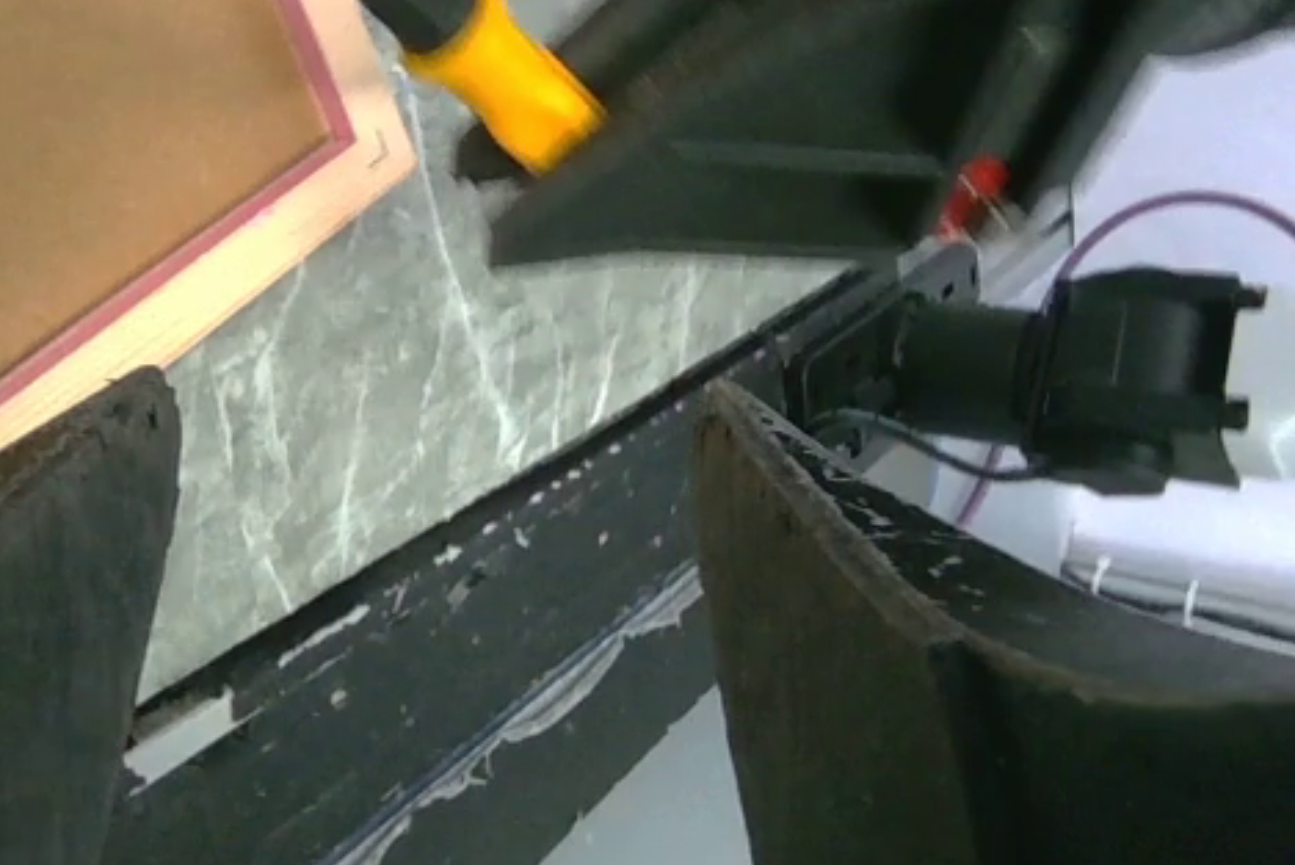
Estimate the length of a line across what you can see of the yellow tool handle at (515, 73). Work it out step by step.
True size ≈ 1.5 cm
Edges: (478, 117), (540, 46)
Apparent size = √((540 − 478)² + (117 − 46)²) = 94 px
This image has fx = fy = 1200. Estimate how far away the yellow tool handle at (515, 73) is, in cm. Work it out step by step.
Distance from the camera = focal length × true size / apparent size = 1200 × 1.5 / 94 = 19.1 cm
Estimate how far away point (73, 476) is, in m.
0.110
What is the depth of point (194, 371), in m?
0.278
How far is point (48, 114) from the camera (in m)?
0.236
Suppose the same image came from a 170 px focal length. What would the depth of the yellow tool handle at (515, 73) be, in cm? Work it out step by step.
Distance from the camera = focal length × true size / apparent size = 170 × 1.5 / 94 = 2.7 cm
